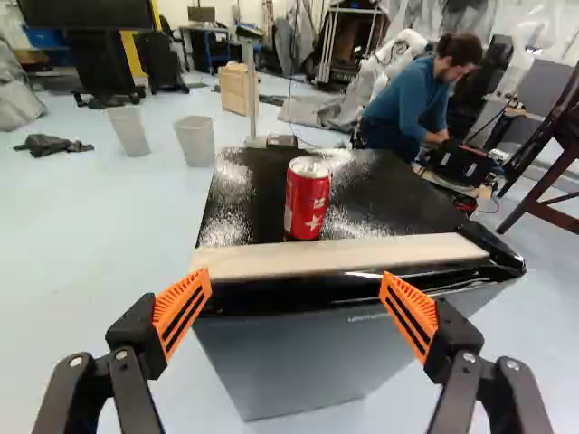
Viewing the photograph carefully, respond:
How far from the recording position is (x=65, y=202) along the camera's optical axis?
4.977 feet

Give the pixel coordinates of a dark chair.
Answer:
(552, 173)

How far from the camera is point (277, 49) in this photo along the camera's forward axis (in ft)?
19.78

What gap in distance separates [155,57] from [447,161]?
453.7 cm

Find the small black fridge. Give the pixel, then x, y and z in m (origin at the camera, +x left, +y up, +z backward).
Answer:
(281, 353), at (0.023, -0.210, -0.352)

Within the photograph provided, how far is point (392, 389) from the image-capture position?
0.87m

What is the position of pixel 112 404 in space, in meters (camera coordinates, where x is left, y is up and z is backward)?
(0.659, -0.644, -0.746)

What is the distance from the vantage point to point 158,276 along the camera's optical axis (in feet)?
3.81

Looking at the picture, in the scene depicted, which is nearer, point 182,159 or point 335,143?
point 182,159

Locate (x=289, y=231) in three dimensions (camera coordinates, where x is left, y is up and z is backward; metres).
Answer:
(0.011, -0.009, -0.326)

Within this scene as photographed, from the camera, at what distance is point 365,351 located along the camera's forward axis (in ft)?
1.35

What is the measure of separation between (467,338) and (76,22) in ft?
14.36

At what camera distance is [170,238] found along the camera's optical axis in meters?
1.37

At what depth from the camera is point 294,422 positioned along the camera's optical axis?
0.76 metres

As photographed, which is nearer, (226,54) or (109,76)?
(109,76)

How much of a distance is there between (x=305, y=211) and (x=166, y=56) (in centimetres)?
480.9

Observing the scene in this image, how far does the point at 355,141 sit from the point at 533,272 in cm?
172.4

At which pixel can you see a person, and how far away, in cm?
[407,100], 141.9 cm

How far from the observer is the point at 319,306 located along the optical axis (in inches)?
10.81

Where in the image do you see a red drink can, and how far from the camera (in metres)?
(308,202), 0.277 metres

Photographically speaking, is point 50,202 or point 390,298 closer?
point 390,298
